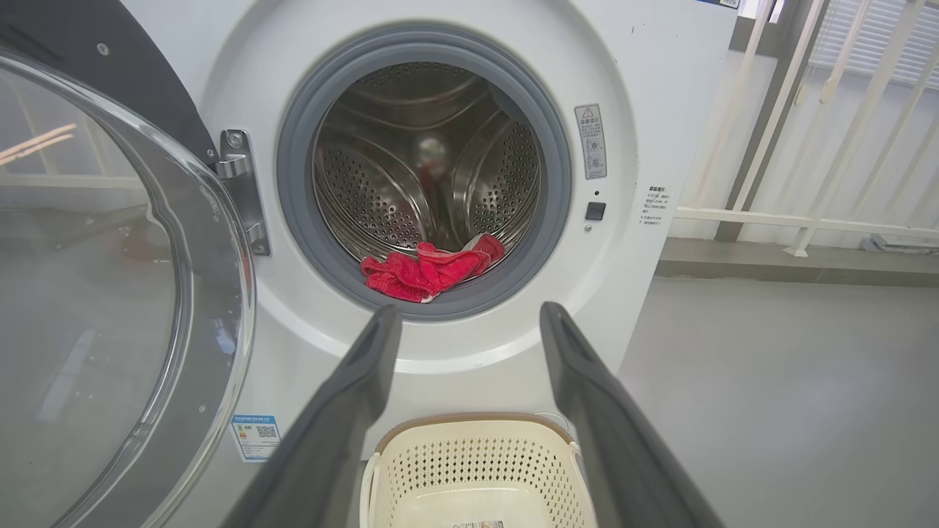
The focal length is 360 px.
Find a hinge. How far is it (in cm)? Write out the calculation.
Location: (236, 173)
Edges: (227, 129), (253, 254)
Apparent size = sqrt((253 - 227)^2 + (254 - 129)^2) = 128 px
True size: about 13.9 cm
Depth = focal length * true size / apparent size = 360 * 13.9 / 128 = 39.1 cm
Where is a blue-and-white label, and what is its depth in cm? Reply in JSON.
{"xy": [255, 431], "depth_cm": 53.0}
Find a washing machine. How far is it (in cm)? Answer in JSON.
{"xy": [301, 171], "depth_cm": 38.4}
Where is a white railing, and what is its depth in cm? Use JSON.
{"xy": [849, 193], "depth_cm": 140.3}
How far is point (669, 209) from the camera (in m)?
0.430
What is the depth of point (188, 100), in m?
0.289
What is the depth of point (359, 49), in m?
0.334
